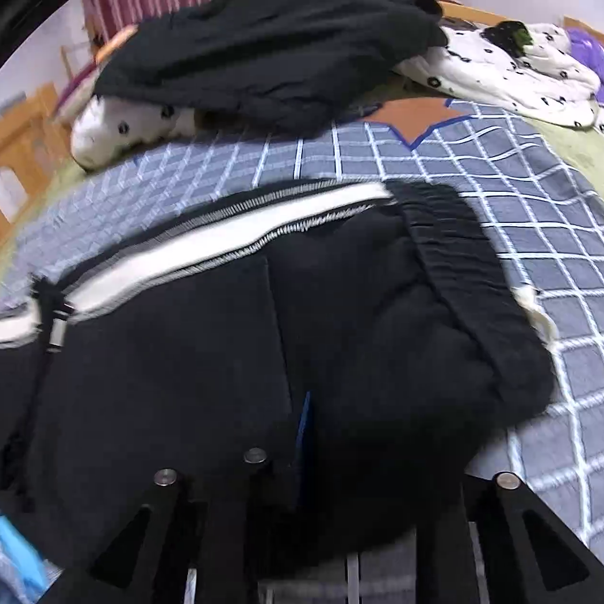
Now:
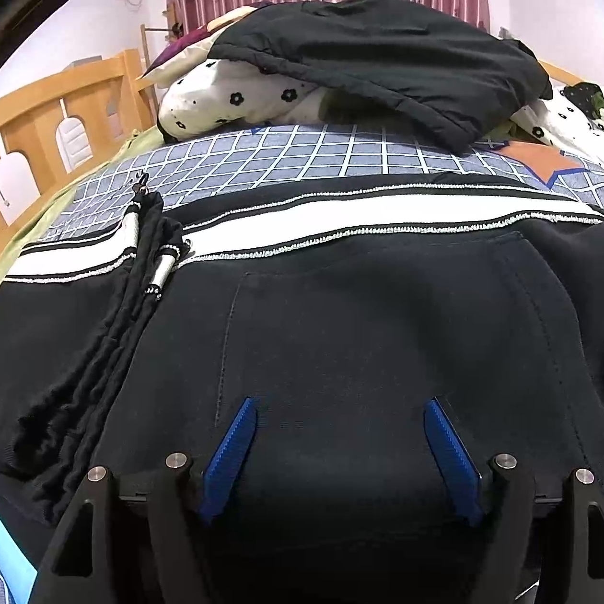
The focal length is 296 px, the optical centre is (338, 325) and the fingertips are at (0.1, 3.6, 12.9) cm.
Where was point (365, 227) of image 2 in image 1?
[150, 280]
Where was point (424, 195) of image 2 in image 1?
[200, 232]
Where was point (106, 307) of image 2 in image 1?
[31, 366]
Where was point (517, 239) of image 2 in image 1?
[260, 265]
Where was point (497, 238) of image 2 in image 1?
[246, 265]
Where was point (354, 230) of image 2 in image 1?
[143, 284]
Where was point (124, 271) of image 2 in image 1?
[36, 338]
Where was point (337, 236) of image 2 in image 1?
[135, 292]
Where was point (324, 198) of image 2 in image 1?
[131, 251]
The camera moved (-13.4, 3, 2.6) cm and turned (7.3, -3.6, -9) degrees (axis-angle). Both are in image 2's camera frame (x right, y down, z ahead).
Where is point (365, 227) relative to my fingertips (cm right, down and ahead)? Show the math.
In image 1: (150, 280)
Lens distortion: too large to triangulate
Depth by eye ≈ 16.3 cm
Right of the camera ≈ 1.5 cm
Down from the camera ≈ -5.6 cm
From the fingertips = (right, down, depth) − fingertips = (1.5, -5.6, 16.3) − (0.1, 3.6, 12.9) = (1.4, -9.2, 3.4) cm
Between the fingers? no
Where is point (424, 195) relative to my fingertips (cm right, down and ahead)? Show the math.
In image 1: (200, 232)
Lens distortion: too large to triangulate
Depth by eye ≈ 17.2 cm
Right of the camera ≈ 5.5 cm
Down from the camera ≈ -8.4 cm
From the fingertips = (right, down, depth) − fingertips = (5.5, -8.4, 17.2) − (0.1, 3.6, 12.9) = (5.4, -12.0, 4.3) cm
Between the fingers? no
